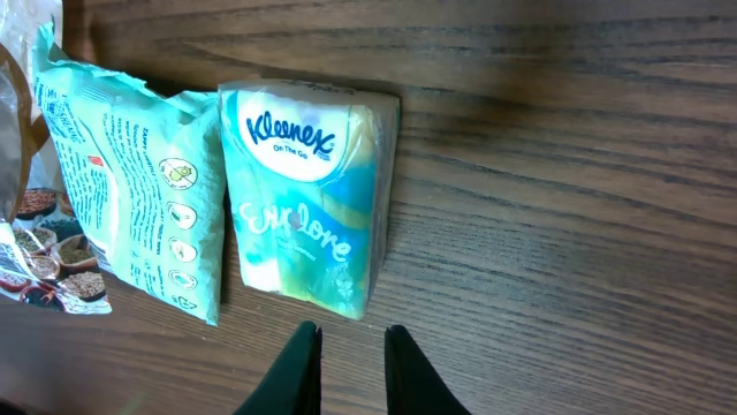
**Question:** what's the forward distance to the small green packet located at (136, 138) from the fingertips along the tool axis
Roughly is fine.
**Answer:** Roughly 48 mm.

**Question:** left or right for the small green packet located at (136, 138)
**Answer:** Left.

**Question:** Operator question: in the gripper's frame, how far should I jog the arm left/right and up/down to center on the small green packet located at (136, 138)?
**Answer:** 76 mm left, 40 mm up.

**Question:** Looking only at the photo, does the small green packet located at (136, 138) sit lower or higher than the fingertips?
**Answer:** Higher.

